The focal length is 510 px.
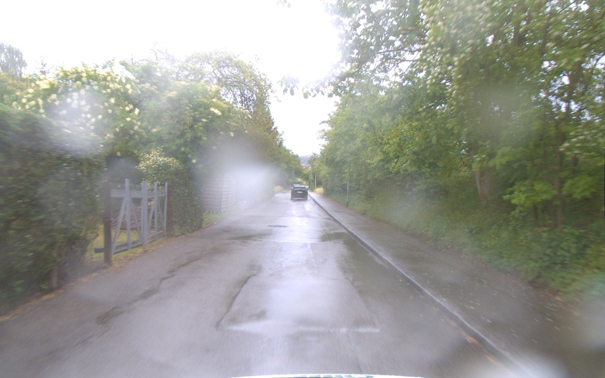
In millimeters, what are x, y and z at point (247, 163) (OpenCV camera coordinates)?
(-3429, -1228, 28942)

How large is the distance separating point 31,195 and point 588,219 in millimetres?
7670

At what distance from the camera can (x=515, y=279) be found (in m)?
7.84

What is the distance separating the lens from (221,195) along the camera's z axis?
24089 mm

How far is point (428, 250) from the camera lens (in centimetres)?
1144

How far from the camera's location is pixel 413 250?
1168 centimetres

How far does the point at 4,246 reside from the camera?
6161 millimetres

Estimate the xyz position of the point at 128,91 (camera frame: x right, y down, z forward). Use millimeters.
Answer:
(-5636, -2848, 16041)

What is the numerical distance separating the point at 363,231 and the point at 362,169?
1441cm

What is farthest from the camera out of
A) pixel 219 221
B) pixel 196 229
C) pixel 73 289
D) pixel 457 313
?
pixel 219 221

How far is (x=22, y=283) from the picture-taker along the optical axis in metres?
6.13

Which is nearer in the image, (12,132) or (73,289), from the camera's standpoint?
(12,132)

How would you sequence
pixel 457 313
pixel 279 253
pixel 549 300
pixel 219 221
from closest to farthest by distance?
1. pixel 457 313
2. pixel 549 300
3. pixel 279 253
4. pixel 219 221

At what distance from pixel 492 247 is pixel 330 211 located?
63.3 feet

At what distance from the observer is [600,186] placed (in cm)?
732

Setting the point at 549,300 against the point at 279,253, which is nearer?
the point at 549,300

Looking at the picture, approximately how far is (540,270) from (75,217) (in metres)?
6.81

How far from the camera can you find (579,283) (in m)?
6.53

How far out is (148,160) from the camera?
45.2 feet

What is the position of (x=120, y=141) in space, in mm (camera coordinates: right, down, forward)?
(-5539, -1250, 15097)

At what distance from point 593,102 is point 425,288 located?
11.0 ft

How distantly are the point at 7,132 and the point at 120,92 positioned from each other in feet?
35.6

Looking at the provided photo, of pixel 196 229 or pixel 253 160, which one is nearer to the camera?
pixel 196 229
